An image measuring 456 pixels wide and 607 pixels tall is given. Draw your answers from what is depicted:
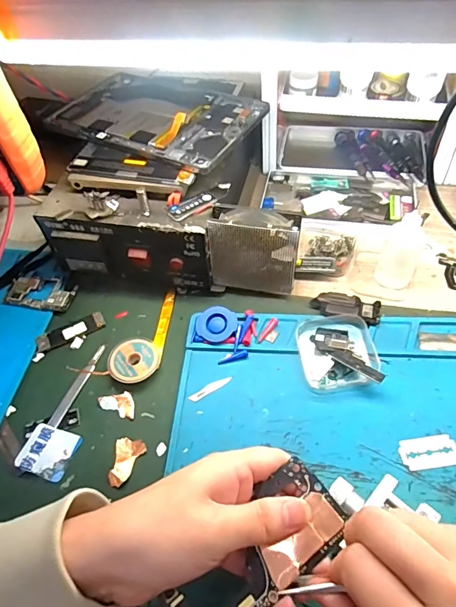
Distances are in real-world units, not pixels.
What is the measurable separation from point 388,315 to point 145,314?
0.236 metres

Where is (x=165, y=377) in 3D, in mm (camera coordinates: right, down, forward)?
(-55, 66, 367)

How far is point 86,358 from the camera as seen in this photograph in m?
0.388

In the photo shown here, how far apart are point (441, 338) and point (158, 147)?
31.6cm

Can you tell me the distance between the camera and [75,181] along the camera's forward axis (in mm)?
390

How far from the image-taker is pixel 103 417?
0.350 metres

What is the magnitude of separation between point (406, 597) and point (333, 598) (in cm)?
5.5

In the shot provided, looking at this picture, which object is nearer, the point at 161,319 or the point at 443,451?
the point at 443,451

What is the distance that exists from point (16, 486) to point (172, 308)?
0.198 meters

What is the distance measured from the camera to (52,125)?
17.39 inches

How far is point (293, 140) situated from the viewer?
0.587 m

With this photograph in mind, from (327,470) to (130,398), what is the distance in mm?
171

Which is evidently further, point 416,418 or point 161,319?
point 161,319

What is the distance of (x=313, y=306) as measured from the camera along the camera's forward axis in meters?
0.405

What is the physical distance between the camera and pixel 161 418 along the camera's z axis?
0.344 meters

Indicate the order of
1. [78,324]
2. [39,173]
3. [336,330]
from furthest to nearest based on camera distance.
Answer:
1. [78,324]
2. [336,330]
3. [39,173]

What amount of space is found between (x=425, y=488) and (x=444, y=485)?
1.4 centimetres

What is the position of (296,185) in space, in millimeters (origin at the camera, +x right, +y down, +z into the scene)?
(88, -151, 526)

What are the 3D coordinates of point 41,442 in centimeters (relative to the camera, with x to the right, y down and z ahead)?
(-15.1, 11.3, 33.5)

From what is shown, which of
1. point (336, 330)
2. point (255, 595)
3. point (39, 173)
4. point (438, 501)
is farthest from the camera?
point (336, 330)

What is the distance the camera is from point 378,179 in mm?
508

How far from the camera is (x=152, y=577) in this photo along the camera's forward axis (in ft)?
0.680

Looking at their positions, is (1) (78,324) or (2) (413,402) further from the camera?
(1) (78,324)
